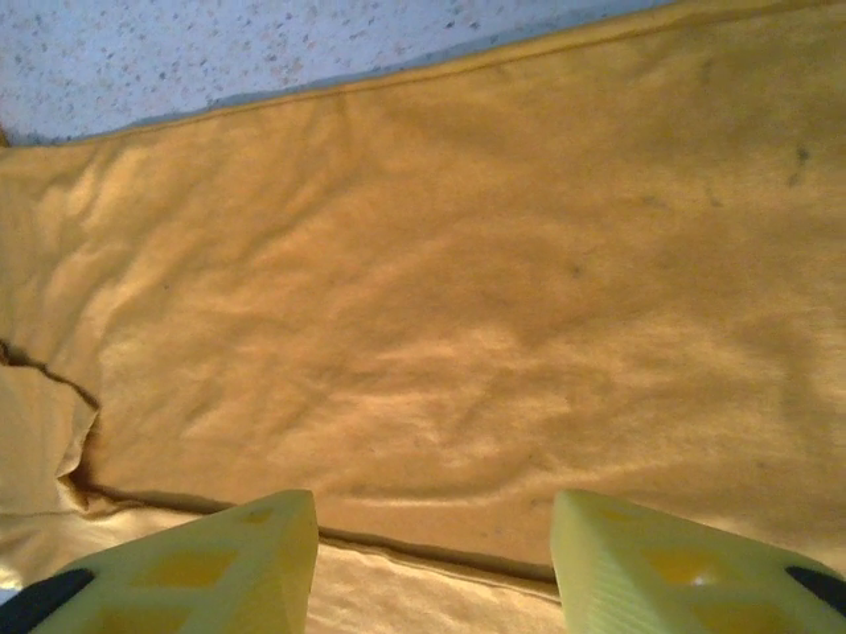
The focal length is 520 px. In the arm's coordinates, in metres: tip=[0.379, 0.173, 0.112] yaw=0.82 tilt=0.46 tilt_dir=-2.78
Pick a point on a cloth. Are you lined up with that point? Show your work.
Cloth: pixel (442, 296)
Where the gripper would land: (545, 353)
Error right in the picture ≈ -0.038 m
Error up in the picture ≈ 0.018 m
Picture right, in the arm's axes = (cos(yaw), sin(yaw)) = (cos(0.82), sin(0.82)) = (0.682, 0.731)
Picture up, in the arm's axes = (-sin(yaw), cos(yaw)) = (-0.731, 0.682)
Move = error right · picture right + error up · picture up = -0.038 · (0.682, 0.731) + 0.018 · (-0.731, 0.682) = (-0.039, -0.016) m
Goal = tip + move = (0.379, 0.173) + (-0.039, -0.016) = (0.340, 0.157) m
Distance to move = √((-0.039)² + (-0.016)²) = 0.042 m
Lined up (within 0.02 m)? 0.042 ≥ 0.02, so no
